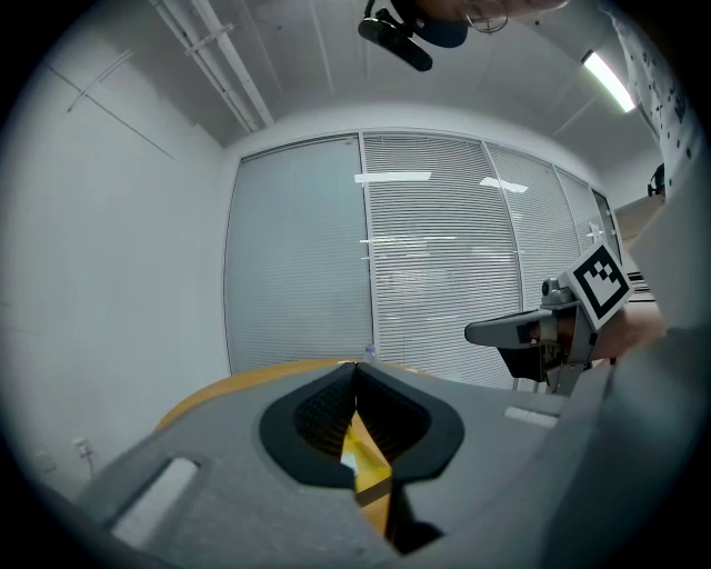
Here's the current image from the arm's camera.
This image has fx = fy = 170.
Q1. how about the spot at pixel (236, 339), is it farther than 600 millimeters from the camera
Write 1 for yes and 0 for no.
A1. 1

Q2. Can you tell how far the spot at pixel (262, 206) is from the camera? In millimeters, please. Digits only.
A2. 1128

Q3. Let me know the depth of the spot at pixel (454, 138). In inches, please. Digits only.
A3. 43.0

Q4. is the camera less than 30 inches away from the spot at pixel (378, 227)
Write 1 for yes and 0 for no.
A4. 0

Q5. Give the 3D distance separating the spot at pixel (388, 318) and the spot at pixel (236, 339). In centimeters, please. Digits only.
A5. 110.6

